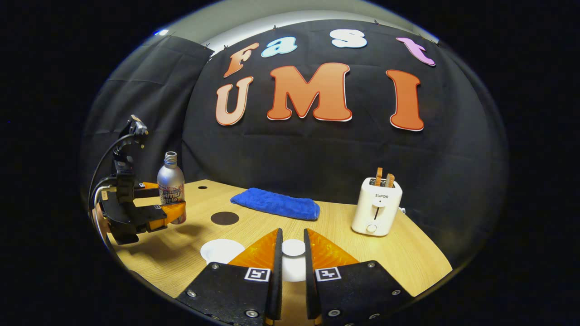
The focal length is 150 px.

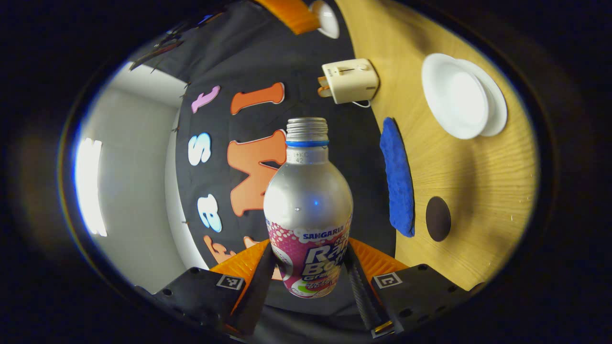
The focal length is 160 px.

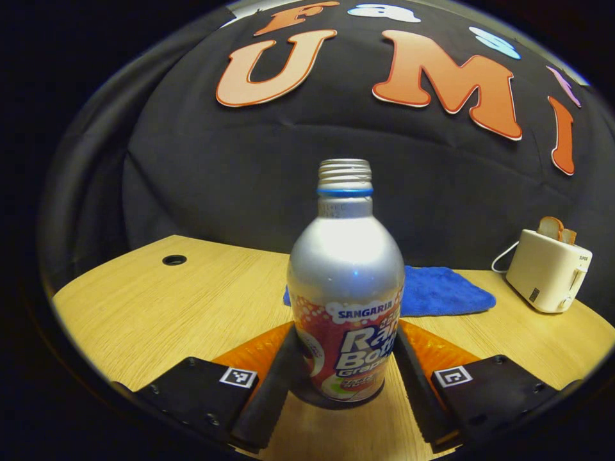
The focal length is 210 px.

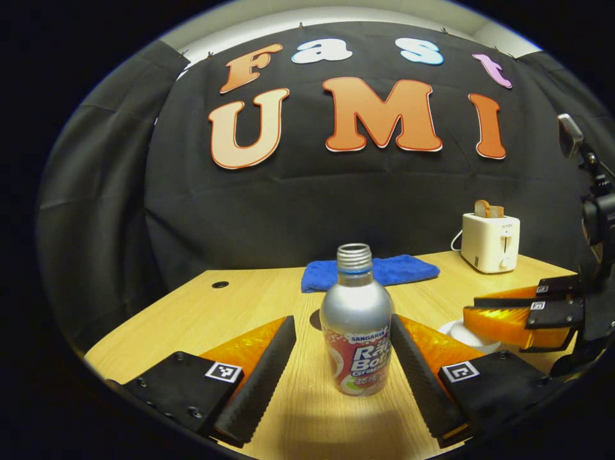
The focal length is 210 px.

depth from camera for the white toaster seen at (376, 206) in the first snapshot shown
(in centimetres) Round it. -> approx. 31 cm
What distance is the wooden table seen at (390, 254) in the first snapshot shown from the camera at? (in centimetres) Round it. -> approx. 22 cm
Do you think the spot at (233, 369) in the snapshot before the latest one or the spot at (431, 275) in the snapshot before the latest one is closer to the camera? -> the spot at (233, 369) in the snapshot before the latest one
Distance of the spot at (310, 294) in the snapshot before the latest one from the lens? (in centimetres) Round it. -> approx. 9 cm
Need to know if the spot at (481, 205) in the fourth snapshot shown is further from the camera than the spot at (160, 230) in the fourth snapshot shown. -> no
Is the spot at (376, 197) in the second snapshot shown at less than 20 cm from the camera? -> no
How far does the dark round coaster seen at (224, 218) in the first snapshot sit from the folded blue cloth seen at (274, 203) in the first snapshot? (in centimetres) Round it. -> approx. 20 cm
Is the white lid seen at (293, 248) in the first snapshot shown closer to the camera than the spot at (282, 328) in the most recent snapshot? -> yes
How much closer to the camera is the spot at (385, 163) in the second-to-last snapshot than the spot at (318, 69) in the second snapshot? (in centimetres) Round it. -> 16 cm
